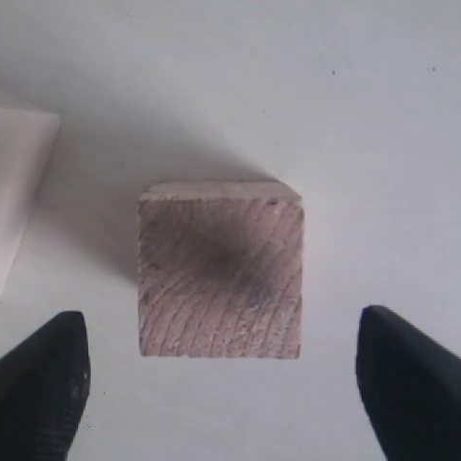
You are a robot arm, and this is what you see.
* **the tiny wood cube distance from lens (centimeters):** 14.1
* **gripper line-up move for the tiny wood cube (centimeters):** 0.0 left and 1.0 up
